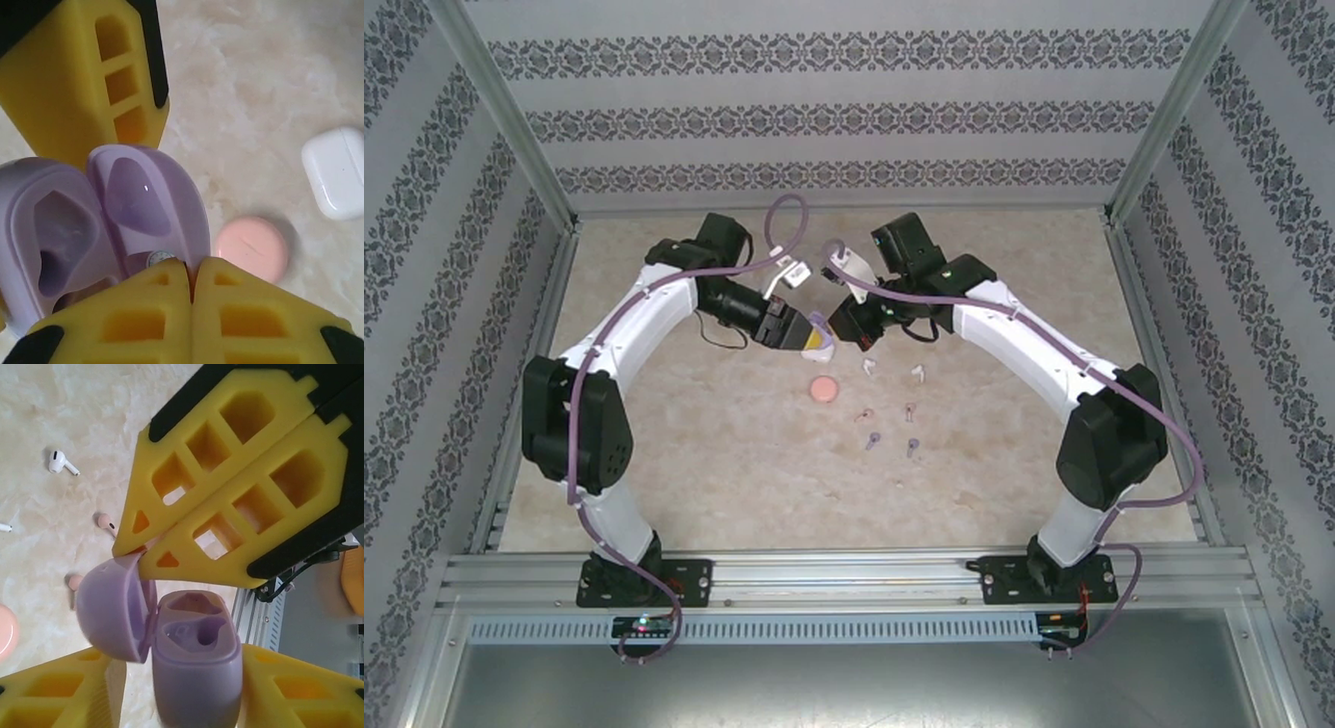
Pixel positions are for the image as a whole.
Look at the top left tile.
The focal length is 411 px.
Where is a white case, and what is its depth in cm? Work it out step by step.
Pixel: (344, 171)
Endpoints: (329, 131), (360, 215)
Size in the image = sqrt((360 - 329)^2 + (215 - 131)^2) = 90 px
Actual size: about 5.7 cm
Depth = focal length * actual size / size in the image = 411 * 5.7 / 90 = 26.0 cm
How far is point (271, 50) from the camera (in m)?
0.325
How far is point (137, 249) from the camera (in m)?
0.089
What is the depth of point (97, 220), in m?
0.086
